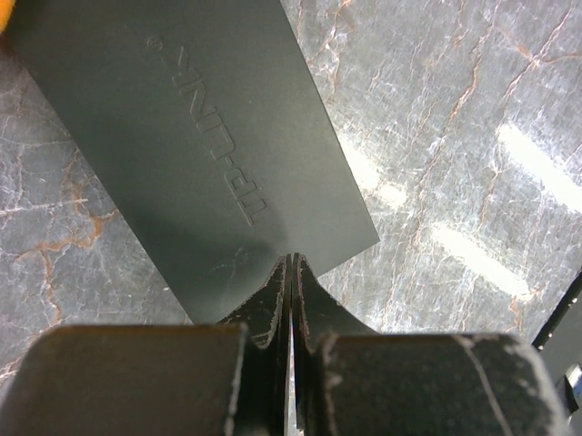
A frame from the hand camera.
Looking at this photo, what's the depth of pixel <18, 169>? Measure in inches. 6.1 inches
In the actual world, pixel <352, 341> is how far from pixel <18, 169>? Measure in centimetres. 17.9 centimetres
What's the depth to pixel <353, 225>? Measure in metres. 0.177 metres
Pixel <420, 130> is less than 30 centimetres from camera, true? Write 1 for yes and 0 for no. 1
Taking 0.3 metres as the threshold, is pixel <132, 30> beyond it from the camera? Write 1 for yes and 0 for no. 0
